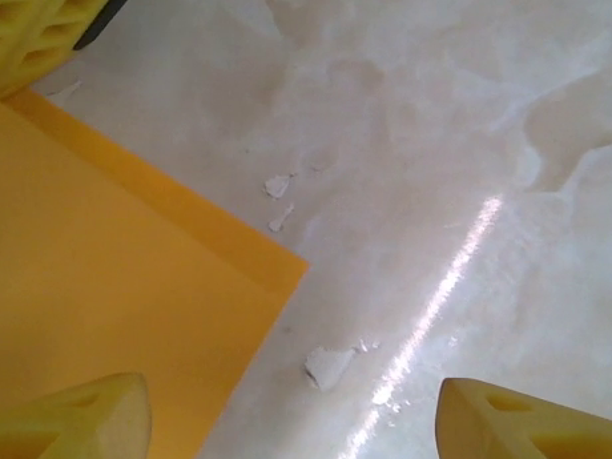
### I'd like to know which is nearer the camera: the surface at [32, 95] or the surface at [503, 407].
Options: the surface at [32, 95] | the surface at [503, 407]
the surface at [503, 407]

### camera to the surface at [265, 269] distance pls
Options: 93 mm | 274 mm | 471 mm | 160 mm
160 mm

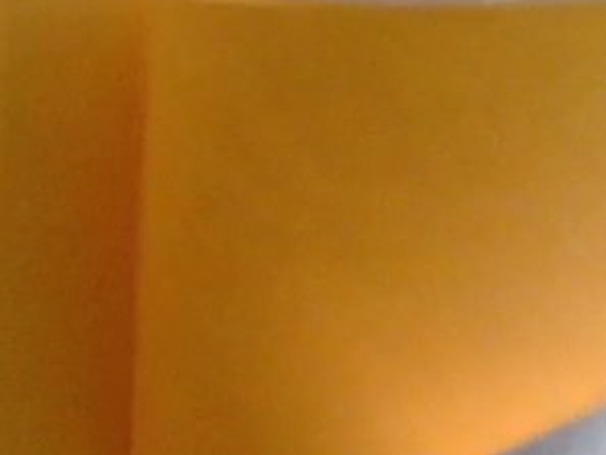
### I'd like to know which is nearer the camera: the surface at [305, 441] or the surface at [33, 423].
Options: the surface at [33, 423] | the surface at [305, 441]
the surface at [33, 423]

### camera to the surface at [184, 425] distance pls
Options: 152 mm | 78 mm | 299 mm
78 mm

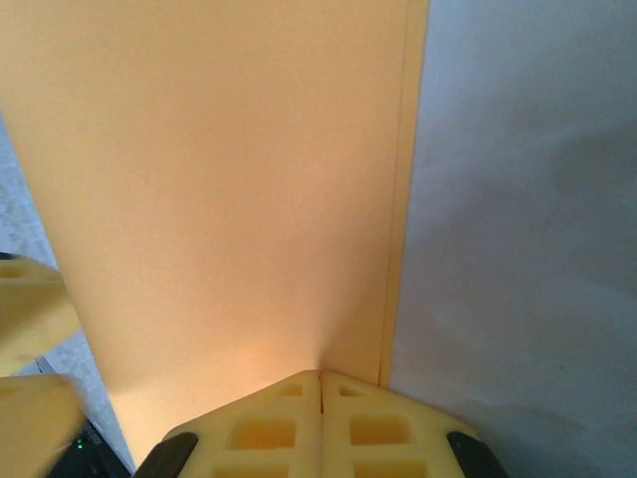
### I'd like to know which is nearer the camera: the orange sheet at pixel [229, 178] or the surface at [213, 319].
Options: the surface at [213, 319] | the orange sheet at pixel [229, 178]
the orange sheet at pixel [229, 178]

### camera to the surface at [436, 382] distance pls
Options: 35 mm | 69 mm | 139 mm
69 mm

